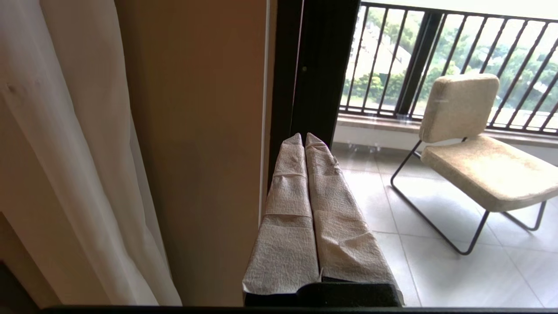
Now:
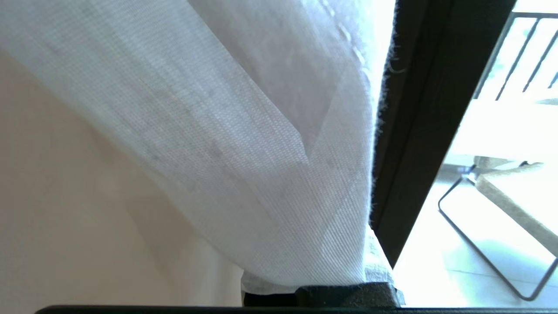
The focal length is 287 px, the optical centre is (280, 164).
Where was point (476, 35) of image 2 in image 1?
out of view
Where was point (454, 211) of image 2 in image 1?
[405, 187]
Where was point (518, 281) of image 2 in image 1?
[458, 241]
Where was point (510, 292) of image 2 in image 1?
[451, 250]
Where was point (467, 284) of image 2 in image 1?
[414, 245]
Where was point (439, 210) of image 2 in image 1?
[392, 187]
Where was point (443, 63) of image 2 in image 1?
out of view
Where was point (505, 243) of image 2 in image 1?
[448, 212]
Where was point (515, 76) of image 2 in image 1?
[451, 67]
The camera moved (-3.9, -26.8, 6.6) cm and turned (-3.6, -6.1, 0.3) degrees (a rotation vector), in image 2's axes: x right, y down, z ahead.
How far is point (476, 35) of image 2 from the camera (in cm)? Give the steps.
In image 1: out of view, so can't triangulate
Depth by eye ≈ 24.9 cm
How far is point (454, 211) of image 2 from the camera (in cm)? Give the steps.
In image 1: (405, 187)
Lens distortion: small
With the camera's turn undone = (405, 187) rotated by (3.6, 6.1, -0.3) degrees = (443, 169)
Shift in y = 169 − 211 = -42 px
Pixels from centre = 169 − 164 = 5 px
Depth = (focal length × move down − pixels from centre × move ahead) ÷ shift = (287 × (-26.8) − 5 × 6.6) ÷ (-42) = (-7691.6 − 33) ÷ (-42) = -7724.6 ÷ (-42) = 183.9 cm
